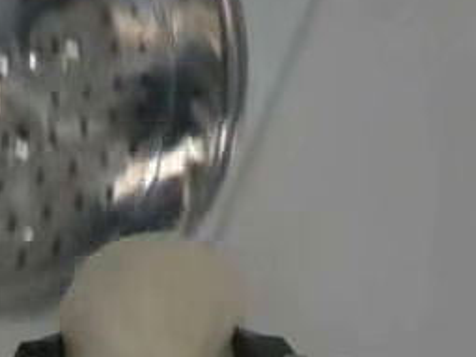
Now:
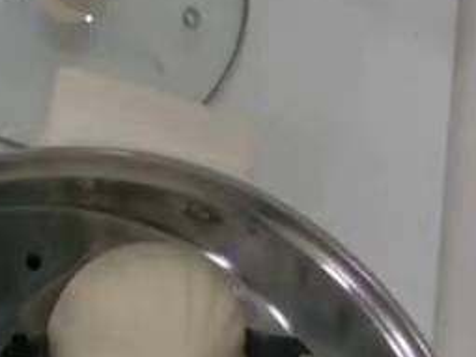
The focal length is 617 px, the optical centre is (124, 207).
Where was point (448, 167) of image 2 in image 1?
[287, 57]
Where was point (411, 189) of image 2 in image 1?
[258, 57]
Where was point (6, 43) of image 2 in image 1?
out of view
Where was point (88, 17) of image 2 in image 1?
out of view
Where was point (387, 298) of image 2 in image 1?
out of view
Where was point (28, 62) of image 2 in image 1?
out of view
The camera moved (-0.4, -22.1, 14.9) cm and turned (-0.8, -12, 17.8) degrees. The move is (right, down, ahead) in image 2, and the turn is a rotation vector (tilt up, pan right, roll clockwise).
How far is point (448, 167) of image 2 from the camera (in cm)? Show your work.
Same point in image 1: (287, 57)
Lens distortion: small
With the camera's turn undone = (287, 57) rotated by (0.8, 12, -17.8) degrees = (373, -30)
Disparity in y = -30 - 167 = -197 px
Pixels from centre = -30 - 207 = -237 px
Depth = (focal length * move down - pixels from centre * move ahead) / disparity = (617 * (-22.1) - (-237) * 14.9) / (-197) = (-13635.7 - (-3531.3)) / (-197) = -10104.4 / (-197) = 51.3 cm
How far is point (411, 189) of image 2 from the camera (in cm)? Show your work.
Same point in image 1: (258, 57)
Lens distortion: small
With the camera's turn undone = (258, 57) rotated by (0.8, 12, -17.8) degrees = (341, -19)
Disparity in y = -19 - 189 = -208 px
Pixels from centre = -19 - 207 = -226 px
Depth = (focal length * move down - pixels from centre * move ahead) / disparity = (617 * (-22.1) - (-226) * 14.9) / (-208) = (-13635.7 - (-3367.4)) / (-208) = -10268.3 / (-208) = 49.4 cm
